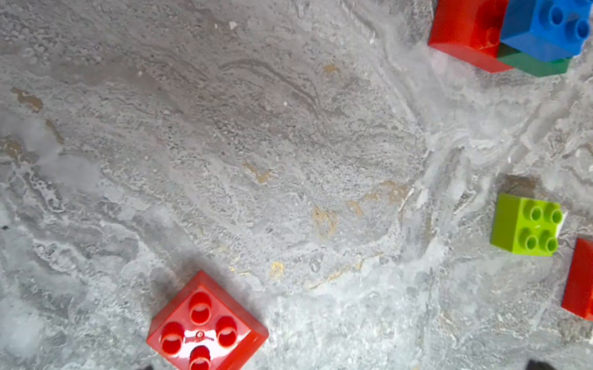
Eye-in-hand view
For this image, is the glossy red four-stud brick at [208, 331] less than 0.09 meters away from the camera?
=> no
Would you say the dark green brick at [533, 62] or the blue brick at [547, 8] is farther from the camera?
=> the dark green brick
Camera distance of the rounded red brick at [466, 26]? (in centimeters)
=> 18.3 centimeters
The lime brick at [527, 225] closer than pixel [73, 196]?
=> no
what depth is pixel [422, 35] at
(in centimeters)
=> 19.8 centimeters
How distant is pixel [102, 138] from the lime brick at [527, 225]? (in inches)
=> 8.9 inches
